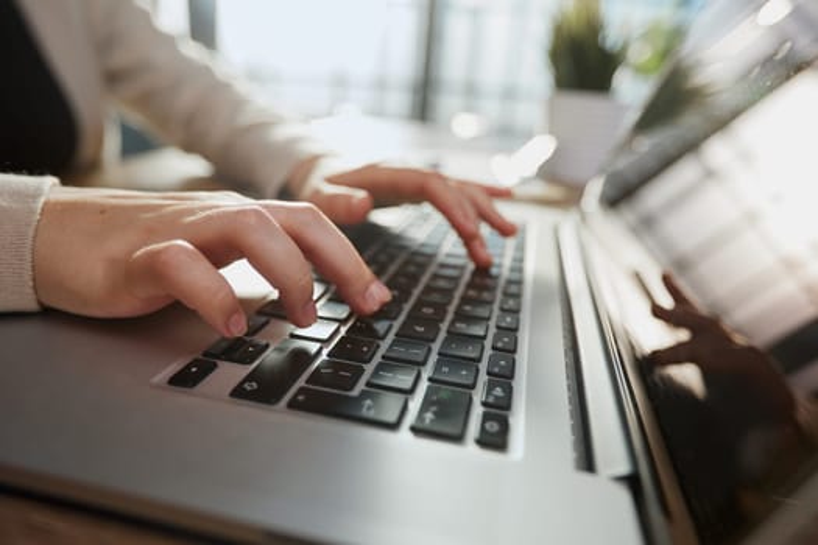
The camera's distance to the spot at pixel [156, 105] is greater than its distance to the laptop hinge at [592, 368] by 13.5 inches.
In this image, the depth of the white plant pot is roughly 26.0 inches.
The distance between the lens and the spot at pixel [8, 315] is 8.6 inches.
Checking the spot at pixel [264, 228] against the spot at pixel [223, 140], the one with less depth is the spot at pixel [264, 228].
